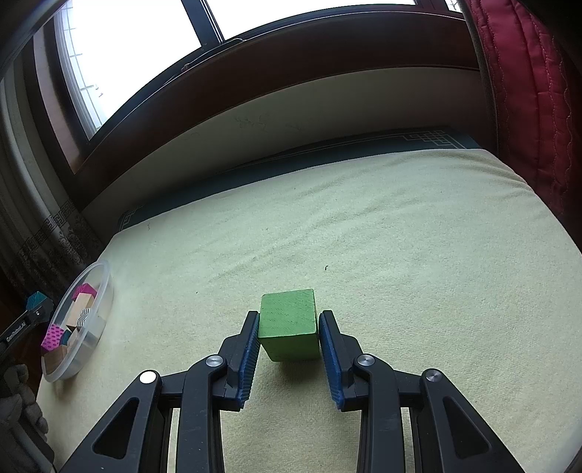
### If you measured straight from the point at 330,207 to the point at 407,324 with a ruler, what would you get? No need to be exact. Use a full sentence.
The segment joining the point at 330,207 and the point at 407,324 has a length of 13cm.

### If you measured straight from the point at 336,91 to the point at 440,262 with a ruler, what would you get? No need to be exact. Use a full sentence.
The segment joining the point at 336,91 and the point at 440,262 has a length of 31cm.

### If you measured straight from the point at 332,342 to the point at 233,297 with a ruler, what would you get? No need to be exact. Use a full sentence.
The segment joining the point at 332,342 and the point at 233,297 has a length of 10cm.

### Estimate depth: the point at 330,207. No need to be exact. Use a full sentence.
The estimated depth of the point at 330,207 from the camera is 21cm.

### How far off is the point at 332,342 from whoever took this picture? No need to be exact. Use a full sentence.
The distance from the camera to the point at 332,342 is 9cm.

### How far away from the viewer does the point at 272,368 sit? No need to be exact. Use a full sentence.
In camera coordinates, the point at 272,368 has a depth of 11cm.

